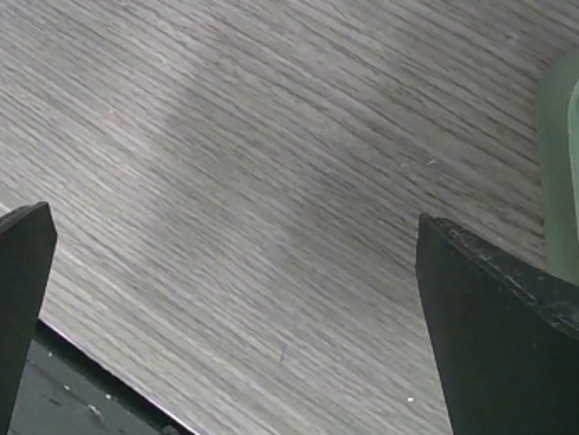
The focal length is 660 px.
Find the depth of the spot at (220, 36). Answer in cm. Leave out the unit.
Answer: 19.9
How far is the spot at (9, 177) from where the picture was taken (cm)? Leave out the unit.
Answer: 22.7
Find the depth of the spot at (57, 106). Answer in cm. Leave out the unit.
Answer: 21.7
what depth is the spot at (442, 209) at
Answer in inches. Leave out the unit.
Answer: 7.8
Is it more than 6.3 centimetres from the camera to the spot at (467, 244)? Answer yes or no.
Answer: yes
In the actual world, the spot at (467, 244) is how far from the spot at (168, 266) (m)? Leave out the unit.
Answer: 0.121
